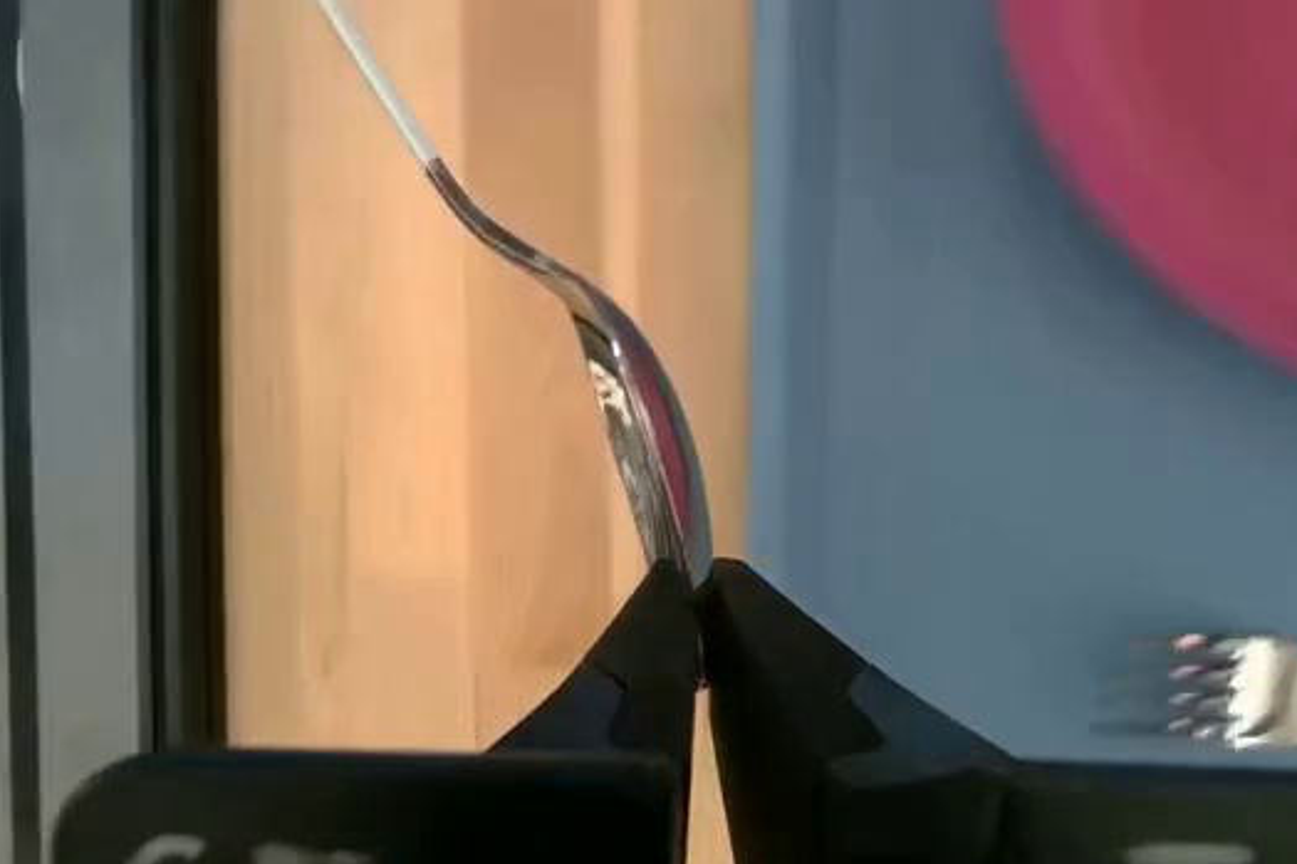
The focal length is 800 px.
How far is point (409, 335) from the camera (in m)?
0.275
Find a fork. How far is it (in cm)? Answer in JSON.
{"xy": [1266, 696], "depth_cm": 19.6}
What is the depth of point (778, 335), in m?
0.216
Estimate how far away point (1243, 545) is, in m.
0.200
